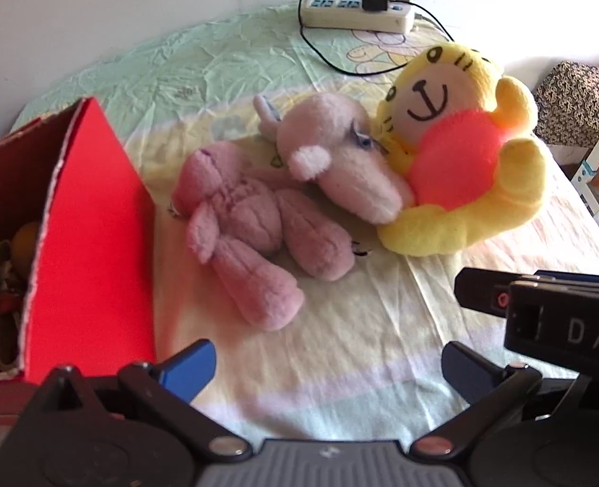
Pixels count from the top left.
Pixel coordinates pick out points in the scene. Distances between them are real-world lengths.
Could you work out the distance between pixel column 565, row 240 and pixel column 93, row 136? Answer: The estimated distance from pixel column 93, row 136 to pixel column 565, row 240 is 0.372 m.
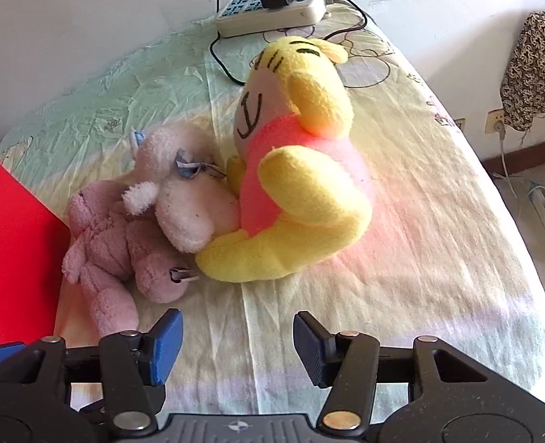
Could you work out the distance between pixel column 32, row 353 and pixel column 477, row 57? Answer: The estimated distance from pixel column 477, row 57 to pixel column 32, row 353 is 0.933 m.
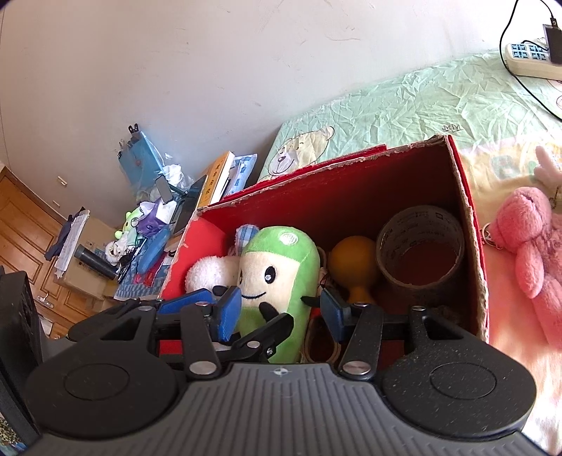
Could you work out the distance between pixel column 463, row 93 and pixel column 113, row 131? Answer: The estimated distance from pixel column 113, row 131 to pixel column 463, row 93 is 1.063 m.
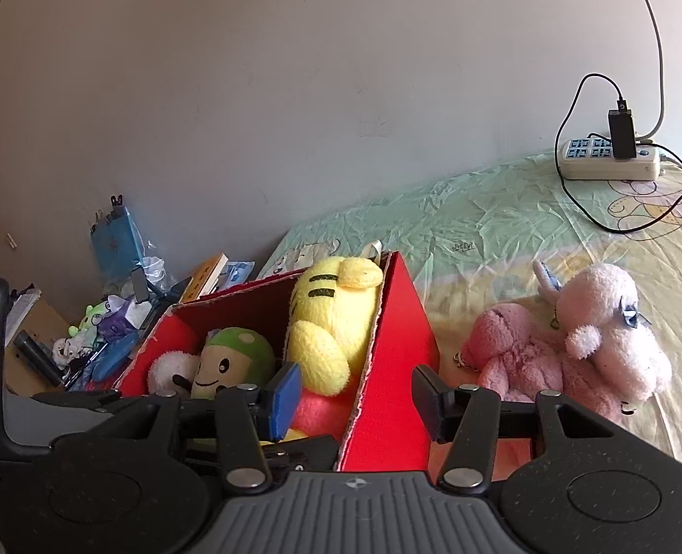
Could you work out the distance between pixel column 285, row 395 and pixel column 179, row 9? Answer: The estimated distance from pixel column 179, row 9 to pixel column 285, row 395 is 0.782 m.
